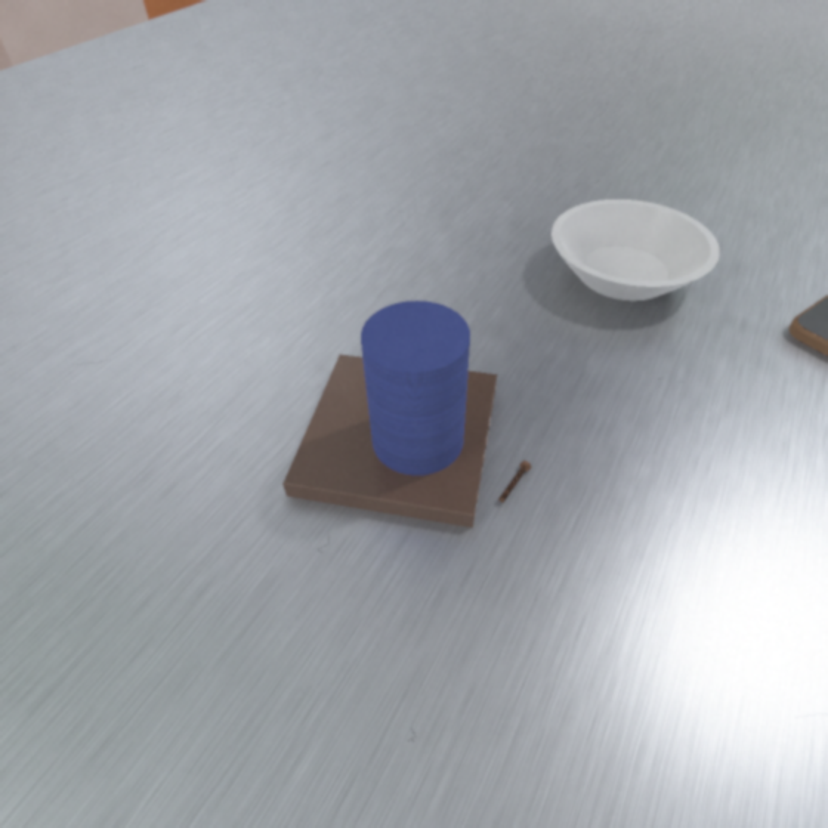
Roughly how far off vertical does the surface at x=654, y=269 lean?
90 degrees
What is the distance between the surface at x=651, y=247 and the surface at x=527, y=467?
19.9 centimeters
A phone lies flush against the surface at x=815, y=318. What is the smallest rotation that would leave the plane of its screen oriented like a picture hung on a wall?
90 degrees
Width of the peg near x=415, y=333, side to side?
4.1 centimeters
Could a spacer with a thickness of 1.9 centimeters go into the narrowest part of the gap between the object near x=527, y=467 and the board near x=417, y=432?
no
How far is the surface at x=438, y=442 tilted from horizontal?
90 degrees
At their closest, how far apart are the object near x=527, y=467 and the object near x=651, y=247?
12.3 centimeters
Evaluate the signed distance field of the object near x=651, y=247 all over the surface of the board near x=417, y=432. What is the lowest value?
8.6 centimeters
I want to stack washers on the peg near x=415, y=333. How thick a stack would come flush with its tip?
6.1 centimeters
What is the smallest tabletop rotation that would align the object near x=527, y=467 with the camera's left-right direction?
55 degrees
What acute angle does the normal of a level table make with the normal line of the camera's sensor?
42 degrees
